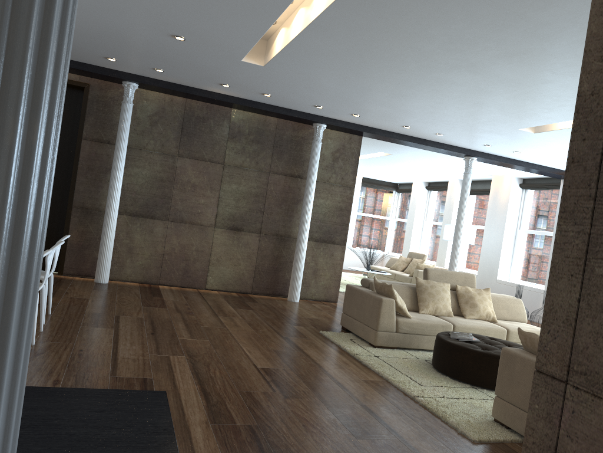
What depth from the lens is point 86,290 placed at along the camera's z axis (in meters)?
6.78

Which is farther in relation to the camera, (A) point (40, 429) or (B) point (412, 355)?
(B) point (412, 355)

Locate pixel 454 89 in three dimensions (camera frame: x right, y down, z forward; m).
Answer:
(1.70, -1.52, 5.80)

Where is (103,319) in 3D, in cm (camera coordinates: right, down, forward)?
(-203, 96, 536)

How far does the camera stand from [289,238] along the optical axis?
867cm

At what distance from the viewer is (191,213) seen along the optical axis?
8.13 m

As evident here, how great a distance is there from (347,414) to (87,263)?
5364 mm

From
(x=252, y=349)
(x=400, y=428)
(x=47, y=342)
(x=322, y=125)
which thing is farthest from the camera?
(x=322, y=125)

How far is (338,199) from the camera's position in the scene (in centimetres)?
891

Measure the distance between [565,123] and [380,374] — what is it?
428cm

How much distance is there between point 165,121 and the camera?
26.0ft

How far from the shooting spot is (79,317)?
530 cm

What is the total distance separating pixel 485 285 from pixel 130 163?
27.4 feet

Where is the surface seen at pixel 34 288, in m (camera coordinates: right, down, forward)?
(-0.25, 0.06, 0.48)

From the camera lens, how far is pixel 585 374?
1171 mm

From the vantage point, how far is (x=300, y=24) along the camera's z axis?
188 inches

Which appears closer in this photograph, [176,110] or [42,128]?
[42,128]

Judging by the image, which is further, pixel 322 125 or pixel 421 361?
pixel 322 125

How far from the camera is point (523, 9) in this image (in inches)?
144

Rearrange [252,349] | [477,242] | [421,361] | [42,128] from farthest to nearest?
[477,242] > [421,361] > [252,349] > [42,128]

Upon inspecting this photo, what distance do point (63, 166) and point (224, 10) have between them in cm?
442

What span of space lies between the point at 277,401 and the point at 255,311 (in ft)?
11.0

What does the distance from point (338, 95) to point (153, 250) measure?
363 centimetres
